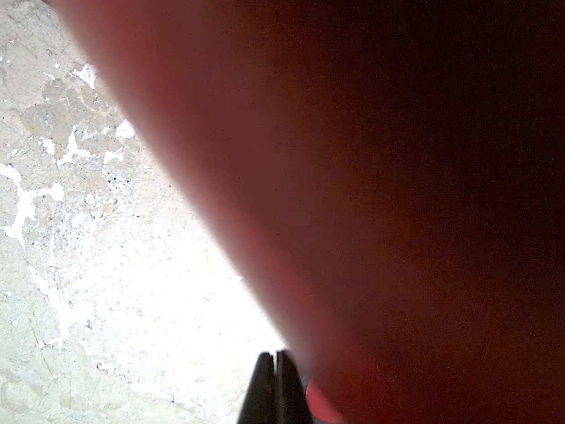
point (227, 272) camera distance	25.2 cm.
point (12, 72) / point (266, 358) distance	28.9 cm.
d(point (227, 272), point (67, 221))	13.6 cm.
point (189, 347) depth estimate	26.0 cm.
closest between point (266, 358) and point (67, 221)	Point (266, 358).
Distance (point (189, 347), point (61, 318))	10.9 cm.
